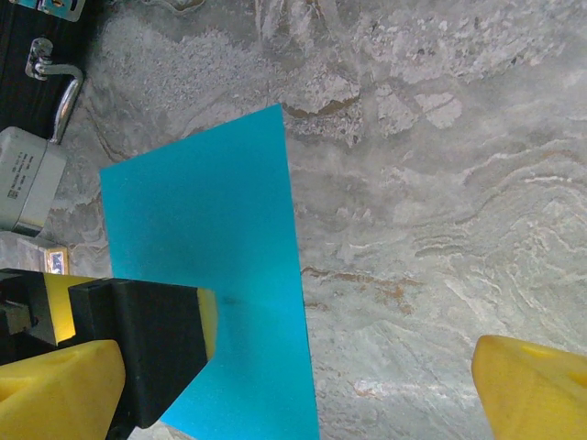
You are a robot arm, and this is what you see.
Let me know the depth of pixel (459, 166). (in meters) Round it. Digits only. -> 0.12
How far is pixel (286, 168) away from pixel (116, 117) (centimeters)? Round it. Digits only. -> 17
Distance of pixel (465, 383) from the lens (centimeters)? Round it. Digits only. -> 13
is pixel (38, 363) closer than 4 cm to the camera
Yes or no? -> No
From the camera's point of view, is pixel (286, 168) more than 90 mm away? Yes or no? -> Yes
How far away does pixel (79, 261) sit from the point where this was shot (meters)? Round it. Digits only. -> 0.33
